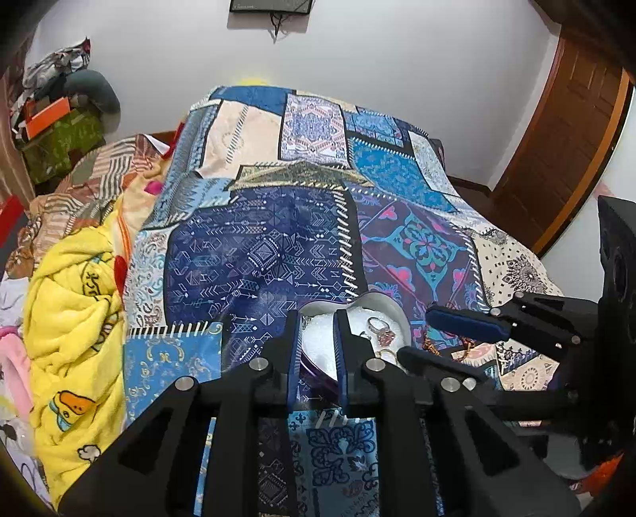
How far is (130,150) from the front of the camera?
61.4 cm

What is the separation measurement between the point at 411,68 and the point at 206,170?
55.38 inches

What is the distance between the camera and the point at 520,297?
0.390ft

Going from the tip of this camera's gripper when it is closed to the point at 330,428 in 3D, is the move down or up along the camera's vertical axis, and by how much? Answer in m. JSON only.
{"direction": "down", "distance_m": 0.091}

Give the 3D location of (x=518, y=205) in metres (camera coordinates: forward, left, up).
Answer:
(1.502, -1.661, 0.425)

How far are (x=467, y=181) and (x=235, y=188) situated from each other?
2174mm

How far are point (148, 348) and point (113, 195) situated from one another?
621 millimetres

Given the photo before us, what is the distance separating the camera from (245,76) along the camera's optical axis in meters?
1.014

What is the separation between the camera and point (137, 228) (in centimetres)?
30.2

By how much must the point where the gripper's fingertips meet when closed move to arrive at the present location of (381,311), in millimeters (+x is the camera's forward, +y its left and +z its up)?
(73, -55, -13)

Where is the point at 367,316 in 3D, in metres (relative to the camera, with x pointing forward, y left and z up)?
(0.200, -0.041, -0.051)

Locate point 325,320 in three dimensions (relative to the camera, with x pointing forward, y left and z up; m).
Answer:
(0.193, -0.005, -0.052)

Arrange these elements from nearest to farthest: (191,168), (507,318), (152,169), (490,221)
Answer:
(507,318), (191,168), (152,169), (490,221)

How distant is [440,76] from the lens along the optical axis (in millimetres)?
1095

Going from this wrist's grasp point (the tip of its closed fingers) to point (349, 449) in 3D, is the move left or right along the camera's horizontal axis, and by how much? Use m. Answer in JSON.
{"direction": "right", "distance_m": 0.022}

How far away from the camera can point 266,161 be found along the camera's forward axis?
18.32 inches

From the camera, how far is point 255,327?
0.194m

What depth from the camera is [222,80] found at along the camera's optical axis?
0.998m

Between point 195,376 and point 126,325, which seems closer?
point 195,376

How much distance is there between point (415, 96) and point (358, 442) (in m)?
1.681

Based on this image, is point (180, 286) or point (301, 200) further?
point (301, 200)

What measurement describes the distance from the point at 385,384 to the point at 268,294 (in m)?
0.162

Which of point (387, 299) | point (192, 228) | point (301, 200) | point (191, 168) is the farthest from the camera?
point (191, 168)

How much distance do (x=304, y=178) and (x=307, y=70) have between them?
1.131 m

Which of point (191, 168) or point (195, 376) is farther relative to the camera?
point (191, 168)

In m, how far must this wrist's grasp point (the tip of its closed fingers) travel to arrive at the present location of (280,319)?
0.083

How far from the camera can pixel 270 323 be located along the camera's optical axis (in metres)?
0.199
